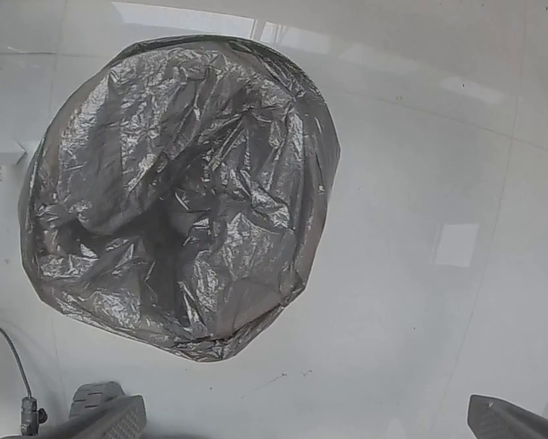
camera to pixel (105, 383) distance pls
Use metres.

0.539 meters

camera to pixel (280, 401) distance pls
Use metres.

0.605 meters

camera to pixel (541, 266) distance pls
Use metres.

0.654 meters

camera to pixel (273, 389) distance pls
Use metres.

0.597 meters

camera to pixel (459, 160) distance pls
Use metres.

0.566 meters

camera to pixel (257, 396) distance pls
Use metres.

0.594 meters

